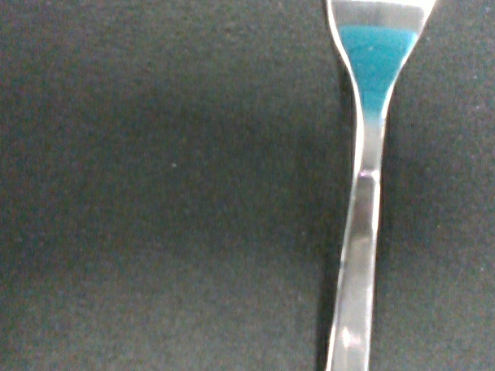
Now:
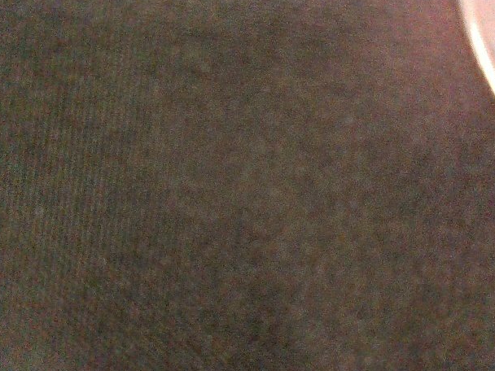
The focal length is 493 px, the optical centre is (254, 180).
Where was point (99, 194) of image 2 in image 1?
[192, 74]
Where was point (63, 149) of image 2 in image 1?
[180, 56]
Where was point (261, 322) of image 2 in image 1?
[249, 124]
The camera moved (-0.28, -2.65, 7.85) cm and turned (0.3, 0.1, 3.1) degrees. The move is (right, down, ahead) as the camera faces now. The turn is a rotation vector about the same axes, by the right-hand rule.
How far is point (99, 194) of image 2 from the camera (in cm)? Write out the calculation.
Match in image 1: (192, 74)
Lens distortion: small
Without the rotation = (192, 74) rotated by (-0.3, -0.1, -3.1) degrees = (186, 80)
Parallax in y = 80 − 194 = -114 px
Pixels from centre = 80 − 180 = -100 px
Depth = (focal length × move down − pixels from centre × move ahead) / parallax = (493 × (-2.65) − (-100) × 7.85) / (-114) = (-1306.45 − (-785)) / (-114) = -521.45 / (-114) = 4.6 cm
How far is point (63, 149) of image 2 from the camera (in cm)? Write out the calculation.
Match in image 1: (180, 56)
Lens distortion: small
Without the rotation = (180, 56) rotated by (-0.3, -0.1, -3.1) degrees = (173, 63)
Parallax in x = 173 − 63 = 110 px
Pixels from centre = 173 − 254 = -81 px
Depth = (focal length × move right − pixels from centre × move ahead) / parallax = (493 × (-0.28) − (-81) × 7.85) / 110 = (-138.04 − (-635.85)) / 110 = 497.81 / 110 = 4.5 cm
